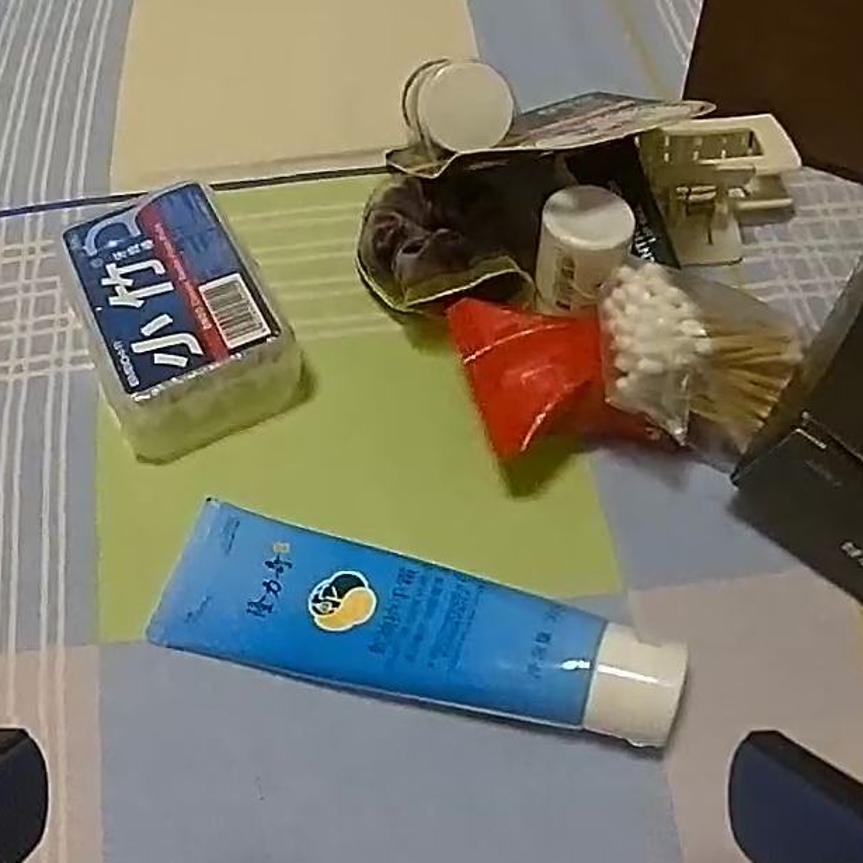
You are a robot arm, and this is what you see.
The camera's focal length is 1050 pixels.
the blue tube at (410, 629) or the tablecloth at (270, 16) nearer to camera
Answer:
The nearer one is the blue tube.
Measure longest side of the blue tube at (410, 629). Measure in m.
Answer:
I'd guess 0.137 m.
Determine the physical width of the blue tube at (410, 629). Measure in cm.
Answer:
3.6 cm wide.
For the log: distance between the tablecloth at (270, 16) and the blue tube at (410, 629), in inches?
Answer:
11.3 in or so.
